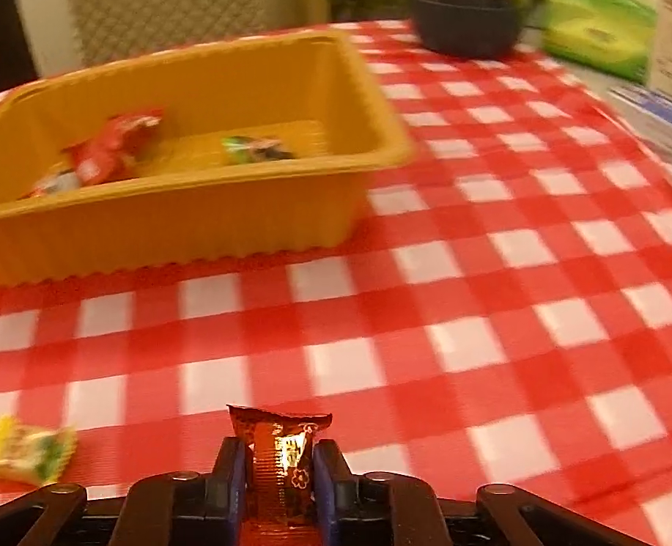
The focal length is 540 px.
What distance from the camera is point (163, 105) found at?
1.272 ft

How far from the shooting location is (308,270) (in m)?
0.275

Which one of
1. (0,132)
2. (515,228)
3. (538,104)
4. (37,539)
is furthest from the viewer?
(538,104)

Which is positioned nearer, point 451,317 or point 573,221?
point 451,317

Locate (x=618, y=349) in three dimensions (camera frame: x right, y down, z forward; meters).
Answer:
(0.131, 0.032, 0.227)

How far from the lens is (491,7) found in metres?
0.472

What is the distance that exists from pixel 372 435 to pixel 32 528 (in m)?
0.149

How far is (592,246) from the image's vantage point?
28.2cm

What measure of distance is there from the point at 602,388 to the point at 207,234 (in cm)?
19.7

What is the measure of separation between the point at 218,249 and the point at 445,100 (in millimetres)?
251

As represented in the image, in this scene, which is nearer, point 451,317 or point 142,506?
point 142,506

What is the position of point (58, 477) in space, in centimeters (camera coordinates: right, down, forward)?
(-10.6, 7.8, 18.0)

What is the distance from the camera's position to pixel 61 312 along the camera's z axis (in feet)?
0.851

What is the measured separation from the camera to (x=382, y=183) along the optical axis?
1.087 feet

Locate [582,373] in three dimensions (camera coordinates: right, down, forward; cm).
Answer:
(10.8, 4.1, 21.8)

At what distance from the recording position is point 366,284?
0.872ft

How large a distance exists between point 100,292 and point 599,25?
1.780ft

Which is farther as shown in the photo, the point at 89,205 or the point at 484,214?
the point at 484,214

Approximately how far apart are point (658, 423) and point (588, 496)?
51mm

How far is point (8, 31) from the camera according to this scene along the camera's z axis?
247.2 cm

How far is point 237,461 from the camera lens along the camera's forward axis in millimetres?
108

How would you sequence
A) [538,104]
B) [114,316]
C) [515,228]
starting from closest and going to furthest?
1. [114,316]
2. [515,228]
3. [538,104]

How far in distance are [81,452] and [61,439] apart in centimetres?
1.1
